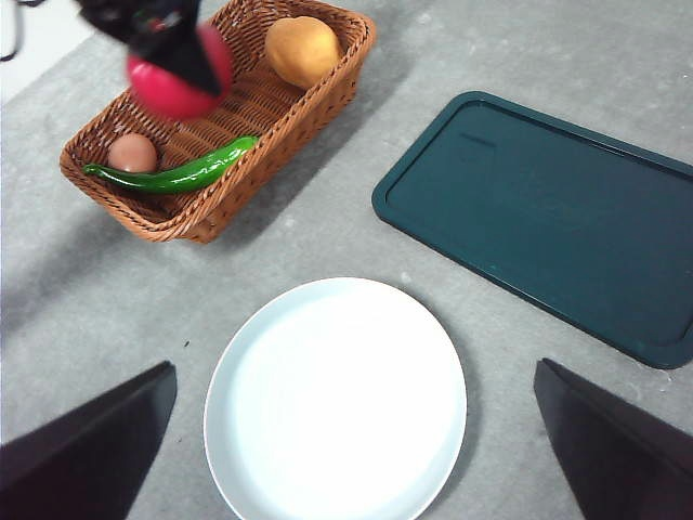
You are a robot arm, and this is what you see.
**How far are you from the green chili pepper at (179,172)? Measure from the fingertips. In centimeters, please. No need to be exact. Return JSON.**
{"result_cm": 39}

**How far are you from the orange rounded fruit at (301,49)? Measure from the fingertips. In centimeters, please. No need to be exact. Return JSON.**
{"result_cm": 41}

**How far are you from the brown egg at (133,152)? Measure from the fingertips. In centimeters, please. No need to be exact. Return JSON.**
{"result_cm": 43}

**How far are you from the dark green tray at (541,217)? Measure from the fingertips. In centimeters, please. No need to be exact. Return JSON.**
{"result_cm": 31}

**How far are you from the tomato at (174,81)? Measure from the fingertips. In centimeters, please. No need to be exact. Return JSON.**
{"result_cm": 34}

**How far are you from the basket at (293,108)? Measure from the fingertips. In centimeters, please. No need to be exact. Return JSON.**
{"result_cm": 35}

